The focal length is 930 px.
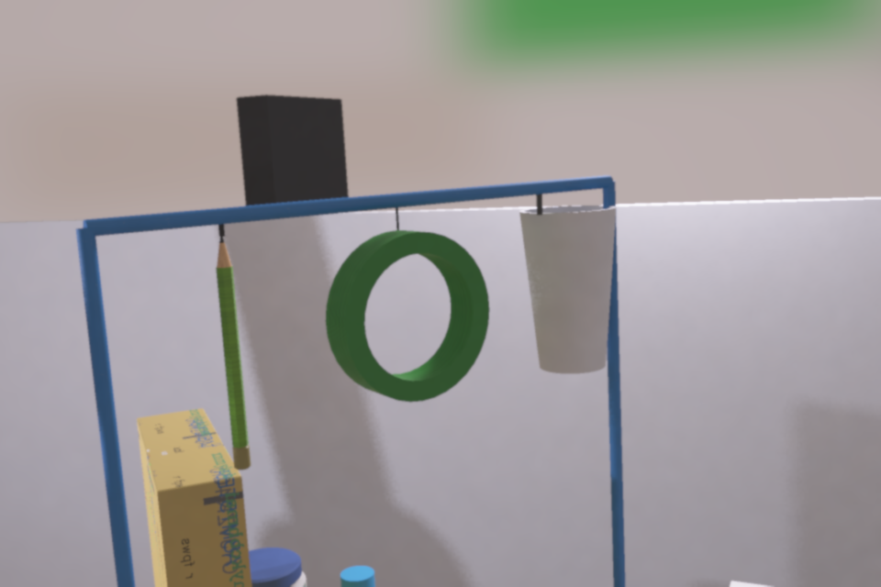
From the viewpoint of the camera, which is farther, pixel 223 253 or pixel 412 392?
pixel 412 392

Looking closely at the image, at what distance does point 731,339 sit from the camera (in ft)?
3.446

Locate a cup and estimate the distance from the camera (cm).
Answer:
[570,283], 62.3 cm

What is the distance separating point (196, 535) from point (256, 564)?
0.246 metres

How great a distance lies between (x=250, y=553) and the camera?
86.7 centimetres

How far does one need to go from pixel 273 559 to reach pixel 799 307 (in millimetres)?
618

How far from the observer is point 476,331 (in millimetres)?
572

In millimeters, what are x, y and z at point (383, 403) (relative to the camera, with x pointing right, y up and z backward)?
(-76, -146, -1235)

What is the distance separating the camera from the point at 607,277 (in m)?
0.635

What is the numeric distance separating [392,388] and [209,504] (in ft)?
0.546

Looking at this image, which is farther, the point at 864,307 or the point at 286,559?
the point at 864,307

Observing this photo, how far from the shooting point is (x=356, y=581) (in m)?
0.805

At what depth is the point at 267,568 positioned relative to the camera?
2.735 ft

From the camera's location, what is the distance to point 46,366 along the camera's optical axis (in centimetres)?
145.2

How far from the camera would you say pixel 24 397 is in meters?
1.481

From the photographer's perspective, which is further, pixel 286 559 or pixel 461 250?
pixel 286 559

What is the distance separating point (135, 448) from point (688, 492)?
0.821m

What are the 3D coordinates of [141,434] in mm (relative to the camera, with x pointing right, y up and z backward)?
(-235, -111, -728)
